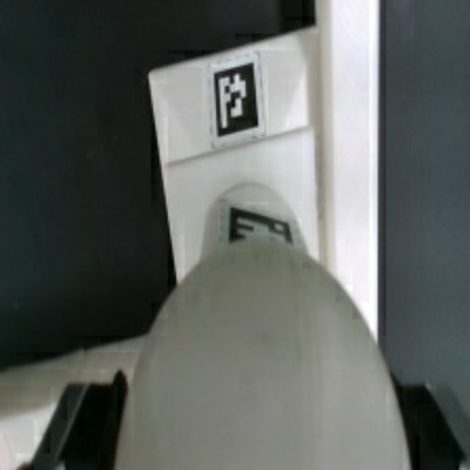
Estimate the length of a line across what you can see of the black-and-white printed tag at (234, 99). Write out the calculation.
Real size ≈ 2.6 cm
Endpoints: (211, 101), (261, 98)
Apparent size = √((261 − 211)² + (101 − 98)²) = 50 px
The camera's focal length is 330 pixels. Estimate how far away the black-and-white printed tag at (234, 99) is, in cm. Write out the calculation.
Distance = focal length × real size ÷ apparent size = 330 × 2.6 ÷ 50 = 17.2 cm
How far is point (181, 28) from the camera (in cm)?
17.6
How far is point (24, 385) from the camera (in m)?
0.203
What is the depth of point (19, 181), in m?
0.191
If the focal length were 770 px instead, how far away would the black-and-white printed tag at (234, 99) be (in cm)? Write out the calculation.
Distance = focal length × real size ÷ apparent size = 770 × 2.6 ÷ 50 = 40.0 cm
